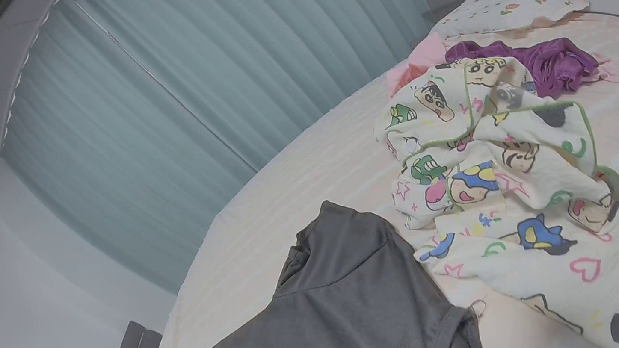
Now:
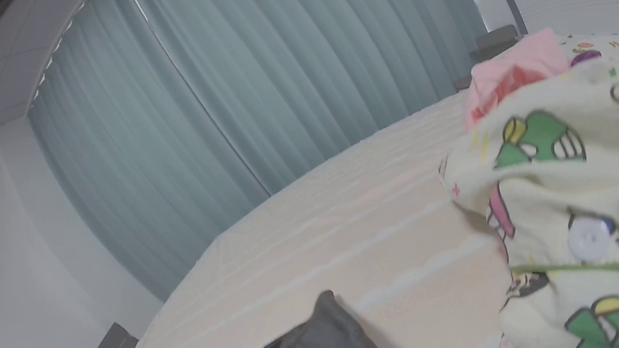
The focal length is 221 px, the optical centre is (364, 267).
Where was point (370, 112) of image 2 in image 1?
[335, 81]
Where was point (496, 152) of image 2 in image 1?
[390, 121]
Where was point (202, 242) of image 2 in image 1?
[199, 227]
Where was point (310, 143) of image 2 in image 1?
[284, 118]
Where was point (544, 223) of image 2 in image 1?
[400, 144]
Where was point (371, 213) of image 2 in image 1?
[346, 162]
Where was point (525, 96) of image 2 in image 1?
[398, 95]
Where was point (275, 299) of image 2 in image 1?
[295, 220]
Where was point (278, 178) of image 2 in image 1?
[260, 155]
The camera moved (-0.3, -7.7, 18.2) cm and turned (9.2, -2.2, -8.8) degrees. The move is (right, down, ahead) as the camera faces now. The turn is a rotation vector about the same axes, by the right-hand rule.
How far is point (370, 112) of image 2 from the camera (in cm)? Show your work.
Same point in image 1: (335, 81)
Lens distortion: too large to triangulate
Depth by eye ~ 111.5 cm
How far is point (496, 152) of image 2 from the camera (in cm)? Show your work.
Same point in image 1: (390, 121)
Lens distortion: too large to triangulate
Depth by eye ~ 9.9 cm
